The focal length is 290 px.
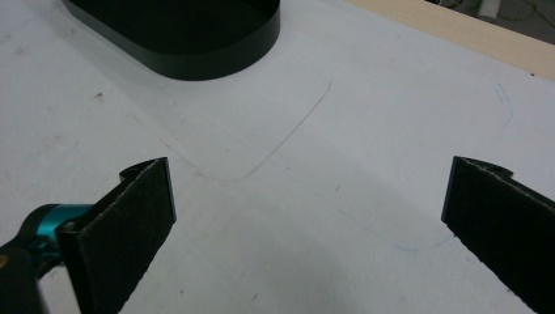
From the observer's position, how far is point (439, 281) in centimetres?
16.5

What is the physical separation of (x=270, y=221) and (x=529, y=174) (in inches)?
7.17

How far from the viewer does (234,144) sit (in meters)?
0.223

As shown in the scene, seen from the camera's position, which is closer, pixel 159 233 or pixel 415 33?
pixel 159 233

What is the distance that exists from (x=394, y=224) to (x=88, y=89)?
28.5 cm

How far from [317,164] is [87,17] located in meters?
0.283

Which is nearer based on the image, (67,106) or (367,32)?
(67,106)

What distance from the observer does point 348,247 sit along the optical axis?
0.178 meters

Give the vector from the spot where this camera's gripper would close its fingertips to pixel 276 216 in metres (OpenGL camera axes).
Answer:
(-0.009, -0.034, -0.079)

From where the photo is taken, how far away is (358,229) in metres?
0.184

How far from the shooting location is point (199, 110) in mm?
242

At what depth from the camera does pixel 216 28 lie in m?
0.293

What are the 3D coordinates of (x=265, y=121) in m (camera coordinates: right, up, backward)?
(-0.010, 0.029, -0.232)

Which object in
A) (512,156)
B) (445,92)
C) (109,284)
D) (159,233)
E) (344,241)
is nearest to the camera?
(109,284)

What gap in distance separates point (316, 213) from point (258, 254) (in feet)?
0.150

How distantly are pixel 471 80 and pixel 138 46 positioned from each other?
29.1 cm

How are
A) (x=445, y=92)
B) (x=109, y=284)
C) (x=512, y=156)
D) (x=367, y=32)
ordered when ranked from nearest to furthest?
(x=109, y=284) → (x=512, y=156) → (x=445, y=92) → (x=367, y=32)

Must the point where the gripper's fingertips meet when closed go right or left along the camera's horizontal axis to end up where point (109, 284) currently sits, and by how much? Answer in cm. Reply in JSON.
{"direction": "left", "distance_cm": 4.6}

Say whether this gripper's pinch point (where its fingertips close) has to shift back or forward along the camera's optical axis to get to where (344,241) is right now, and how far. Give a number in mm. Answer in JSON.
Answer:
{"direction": "forward", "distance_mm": 68}

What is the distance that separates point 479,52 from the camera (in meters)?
0.264

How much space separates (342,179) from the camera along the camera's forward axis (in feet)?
0.662

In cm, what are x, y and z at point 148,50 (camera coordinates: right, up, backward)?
(-11.0, 9.1, -24.2)

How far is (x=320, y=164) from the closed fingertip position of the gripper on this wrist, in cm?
10.0

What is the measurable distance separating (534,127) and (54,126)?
0.389 m

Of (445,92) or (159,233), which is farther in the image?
(445,92)

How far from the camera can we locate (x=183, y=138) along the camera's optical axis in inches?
9.00

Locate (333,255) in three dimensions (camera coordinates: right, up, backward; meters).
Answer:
(0.035, -0.062, -0.176)
